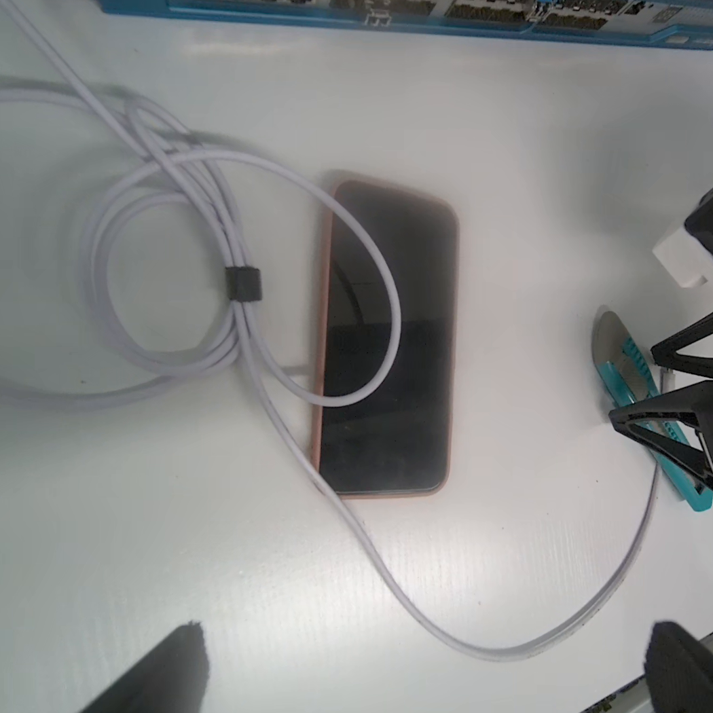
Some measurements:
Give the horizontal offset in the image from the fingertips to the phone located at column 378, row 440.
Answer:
Probably 0.02 m left.
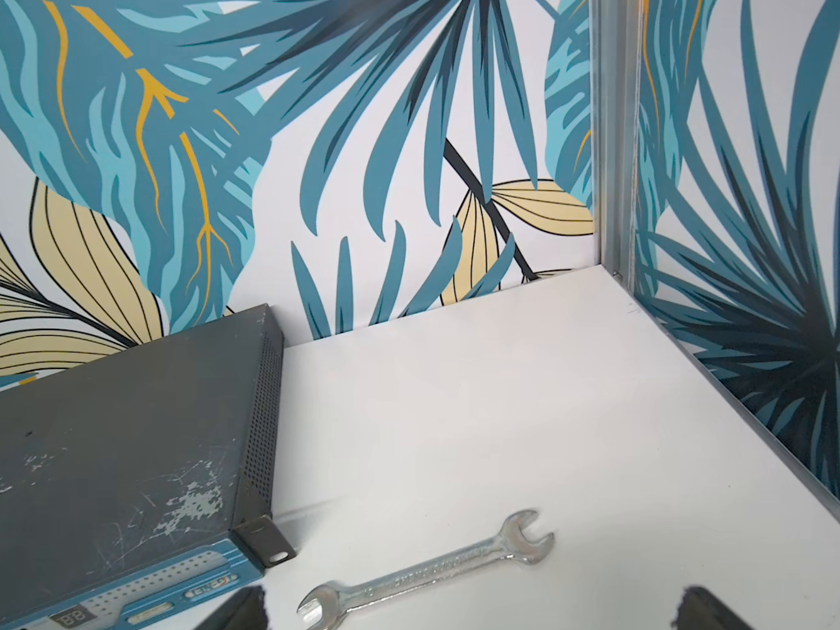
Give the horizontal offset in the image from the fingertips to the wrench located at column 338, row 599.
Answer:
Probably 0.08 m left.
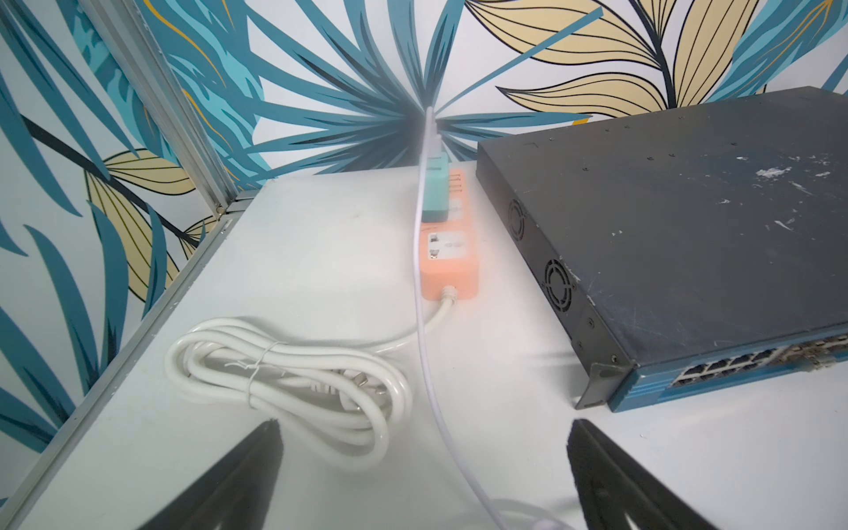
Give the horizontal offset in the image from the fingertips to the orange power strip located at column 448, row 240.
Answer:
Probably 0.02 m right.
